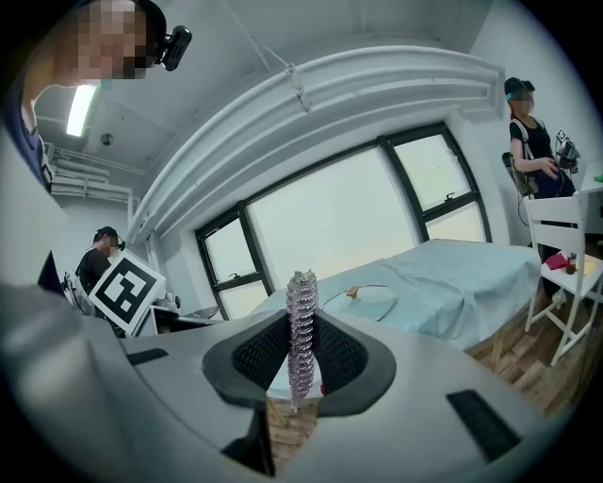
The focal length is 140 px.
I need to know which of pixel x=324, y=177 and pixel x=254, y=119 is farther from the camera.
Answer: pixel x=324, y=177
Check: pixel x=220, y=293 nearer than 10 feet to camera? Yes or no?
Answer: yes
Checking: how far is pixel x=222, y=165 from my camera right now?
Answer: 3.9 feet
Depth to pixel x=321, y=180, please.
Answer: 4.6 feet
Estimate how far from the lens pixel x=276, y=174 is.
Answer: 4.4 feet
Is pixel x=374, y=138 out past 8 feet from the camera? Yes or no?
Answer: no
